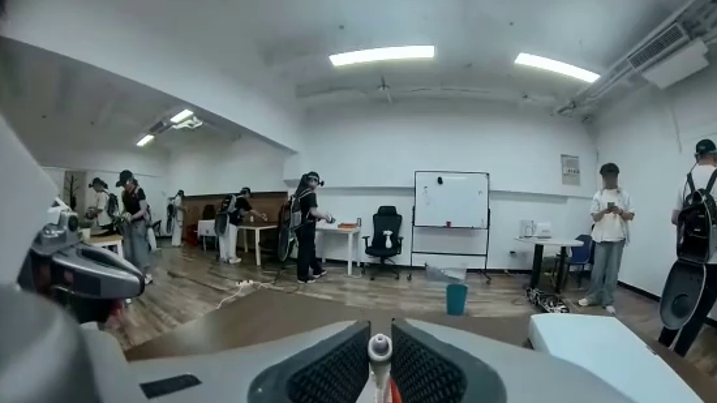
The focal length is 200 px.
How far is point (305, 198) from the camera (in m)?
2.47
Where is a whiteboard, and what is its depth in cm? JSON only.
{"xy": [447, 198], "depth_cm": 300.5}
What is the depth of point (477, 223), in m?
2.94
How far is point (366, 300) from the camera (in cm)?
223.7
